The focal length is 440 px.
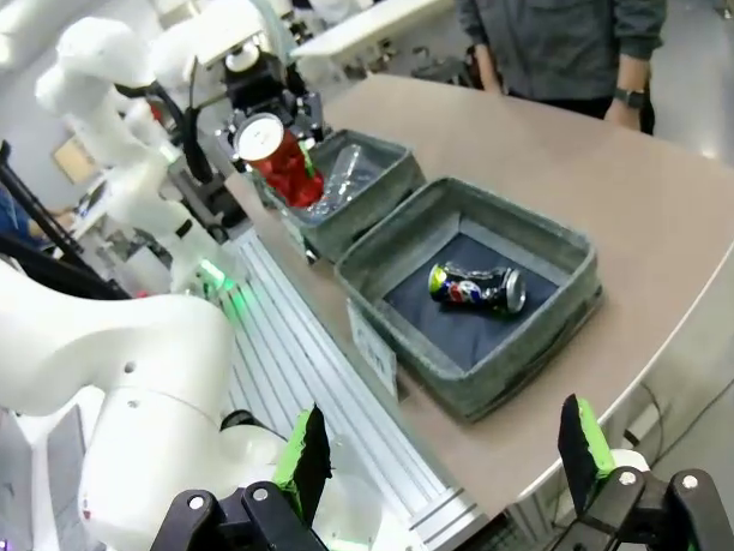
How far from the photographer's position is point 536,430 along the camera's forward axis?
401 millimetres

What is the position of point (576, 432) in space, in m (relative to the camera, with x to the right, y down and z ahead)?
(0.057, 0.042, 0.104)

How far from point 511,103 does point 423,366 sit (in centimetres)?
65.1

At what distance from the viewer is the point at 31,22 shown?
9.615 feet

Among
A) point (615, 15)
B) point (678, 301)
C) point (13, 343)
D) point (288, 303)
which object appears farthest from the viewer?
point (288, 303)

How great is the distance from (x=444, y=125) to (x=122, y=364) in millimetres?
777

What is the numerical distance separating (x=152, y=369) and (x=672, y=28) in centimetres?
391.1

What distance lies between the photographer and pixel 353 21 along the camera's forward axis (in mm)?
2230

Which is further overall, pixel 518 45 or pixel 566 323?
pixel 518 45

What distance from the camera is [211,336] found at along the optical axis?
1.251 feet

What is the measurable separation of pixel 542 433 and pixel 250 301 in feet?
2.559

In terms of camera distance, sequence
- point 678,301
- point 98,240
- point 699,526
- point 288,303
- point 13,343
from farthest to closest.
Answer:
1. point 98,240
2. point 288,303
3. point 678,301
4. point 13,343
5. point 699,526

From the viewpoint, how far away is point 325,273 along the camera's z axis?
2.405ft

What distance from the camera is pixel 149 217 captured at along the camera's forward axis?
1003 millimetres

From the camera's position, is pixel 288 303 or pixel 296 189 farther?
pixel 288 303

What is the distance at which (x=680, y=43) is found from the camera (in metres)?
2.265

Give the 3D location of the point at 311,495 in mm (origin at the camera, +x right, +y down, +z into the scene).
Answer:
(-15, 59, 107)

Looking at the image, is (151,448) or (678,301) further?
(678,301)

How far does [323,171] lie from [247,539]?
2.791ft

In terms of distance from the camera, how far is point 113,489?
0.246 metres

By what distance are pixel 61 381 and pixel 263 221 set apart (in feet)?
2.335

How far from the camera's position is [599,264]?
0.493 metres

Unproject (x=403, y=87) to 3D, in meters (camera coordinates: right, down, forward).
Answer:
(0.102, -0.518, 1.128)
